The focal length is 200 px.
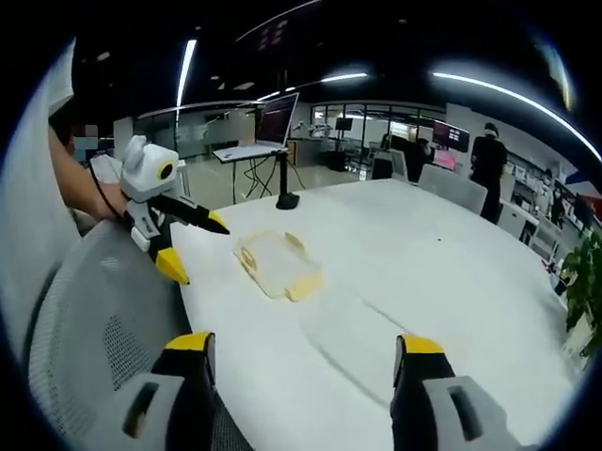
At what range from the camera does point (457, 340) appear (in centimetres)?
19.9

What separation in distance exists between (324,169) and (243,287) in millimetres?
4409

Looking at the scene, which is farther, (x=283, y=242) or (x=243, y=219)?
(x=243, y=219)

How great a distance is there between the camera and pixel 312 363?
0.646 feet

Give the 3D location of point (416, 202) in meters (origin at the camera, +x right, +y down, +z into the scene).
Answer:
(0.467, -0.150, 0.709)

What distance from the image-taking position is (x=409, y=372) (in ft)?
0.205

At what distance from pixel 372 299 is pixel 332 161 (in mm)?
4600

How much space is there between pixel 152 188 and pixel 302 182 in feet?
10.517

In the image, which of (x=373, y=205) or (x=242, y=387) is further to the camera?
(x=373, y=205)

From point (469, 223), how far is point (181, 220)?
913 millimetres

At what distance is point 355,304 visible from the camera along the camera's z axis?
0.906 ft

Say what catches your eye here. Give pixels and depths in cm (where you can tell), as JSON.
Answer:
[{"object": "stand", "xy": [282, 193]}, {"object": "container", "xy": [277, 266], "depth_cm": 34.7}, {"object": "clear lid", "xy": [350, 331]}]

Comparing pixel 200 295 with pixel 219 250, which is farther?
pixel 219 250

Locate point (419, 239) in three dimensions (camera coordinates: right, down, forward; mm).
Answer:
(305, 0, 451)

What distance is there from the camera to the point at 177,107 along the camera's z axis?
11.452 feet

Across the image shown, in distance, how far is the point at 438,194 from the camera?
92.6 cm

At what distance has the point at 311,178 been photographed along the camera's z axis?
3566 mm

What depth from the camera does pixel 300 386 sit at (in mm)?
171
